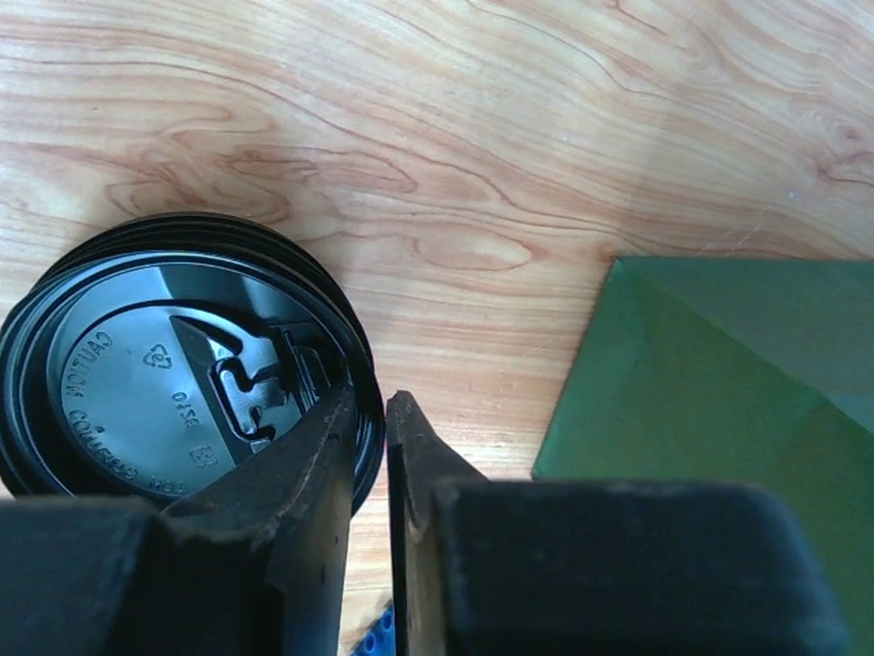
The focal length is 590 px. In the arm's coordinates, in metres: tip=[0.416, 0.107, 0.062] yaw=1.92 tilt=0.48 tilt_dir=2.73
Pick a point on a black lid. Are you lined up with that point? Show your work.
Black lid: at (183, 335)
Spot straight below the gripper: (328, 315)
Gap right in the picture: about -0.042 m
Gap up in the picture: about 0.016 m (measured in the arm's xy plane; from this camera angle, the point appears below the landing spot)
Picture right, in the arm's axes = (cos(yaw), sin(yaw)) = (cos(1.92), sin(1.92)) = (-0.342, 0.940)
Picture up, in the arm's axes = (-sin(yaw), cos(yaw)) = (-0.940, -0.342)
Move = gap right * picture right + gap up * picture up = -0.042 * (-0.342, 0.940) + 0.016 * (-0.940, -0.342) = (-0.001, -0.045) m
Target = tip + move = (0.416, 0.107) + (-0.001, -0.045) = (0.415, 0.062) m
Length of the move = sqrt((-0.001)^2 + (-0.045)^2) = 0.045 m
Lined up (within 0.02 m)? 0.045 >= 0.02, so no
